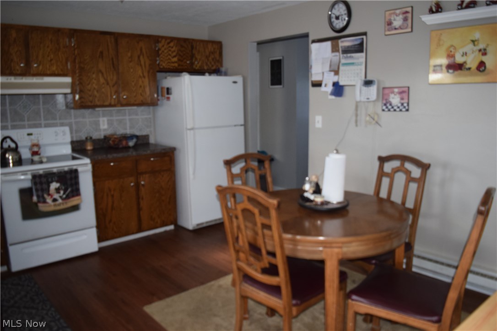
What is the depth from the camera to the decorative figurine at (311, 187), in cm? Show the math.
Opposite edges: (313, 175), (313, 201)
Physical size parallel to the image plane ≈ 18.4 cm
Apparent size = 201 - 175 = 26 px
Focal length ≈ 370 px
Distance from the camera = focal length × physical size / apparent size = 370 × 18.4 / 26 = 261.8 cm
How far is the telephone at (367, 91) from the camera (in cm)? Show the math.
Opposite edges: (366, 78), (366, 101)
Physical size parallel to the image plane ≈ 20.3 cm
Apparent size = 101 - 78 = 23 px
Distance from the camera = focal length × physical size / apparent size = 370 × 20.3 / 23 = 326.6 cm
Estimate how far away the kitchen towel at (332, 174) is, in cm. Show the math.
Opposite edges: (334, 152), (332, 203)
Physical size parallel to the image plane ≈ 34.5 cm
Apparent size = √((334 - 332)² + (203 - 152)²) = 51 px
Distance from the camera = focal length × physical size / apparent size = 370 × 34.5 / 51 = 250.3 cm
